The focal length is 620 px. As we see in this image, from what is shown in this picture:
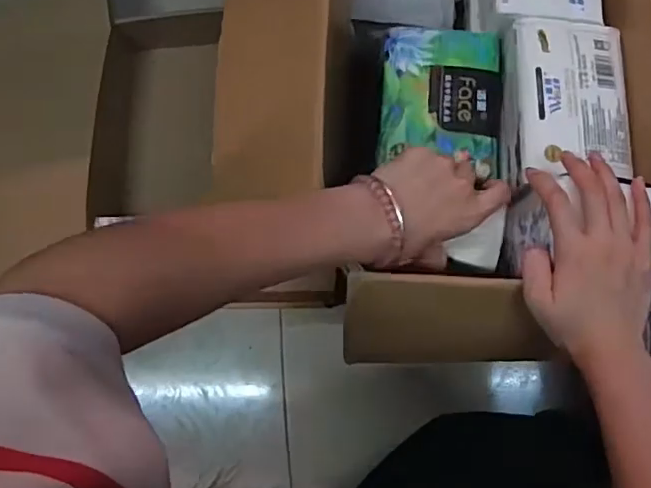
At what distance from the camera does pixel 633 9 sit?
1.395 feet

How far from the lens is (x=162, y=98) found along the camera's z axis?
2.221 feet

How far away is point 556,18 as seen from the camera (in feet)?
1.458

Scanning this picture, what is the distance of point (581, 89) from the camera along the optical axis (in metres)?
0.434

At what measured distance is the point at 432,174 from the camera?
0.403 m

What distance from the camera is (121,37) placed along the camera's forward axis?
651 mm

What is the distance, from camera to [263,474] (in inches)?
25.94
